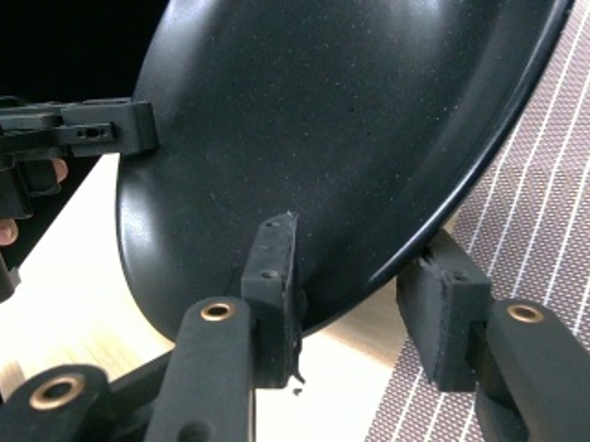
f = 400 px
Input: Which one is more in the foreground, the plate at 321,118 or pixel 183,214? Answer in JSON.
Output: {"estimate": "plate at 321,118"}
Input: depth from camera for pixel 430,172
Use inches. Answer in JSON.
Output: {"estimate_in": 3.4}
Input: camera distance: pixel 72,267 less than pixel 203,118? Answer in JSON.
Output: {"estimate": false}
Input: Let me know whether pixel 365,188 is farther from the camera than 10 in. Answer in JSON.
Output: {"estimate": false}
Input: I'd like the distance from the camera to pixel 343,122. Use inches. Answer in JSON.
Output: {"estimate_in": 5.7}
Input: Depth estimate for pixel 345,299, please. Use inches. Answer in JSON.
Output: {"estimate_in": 3.4}
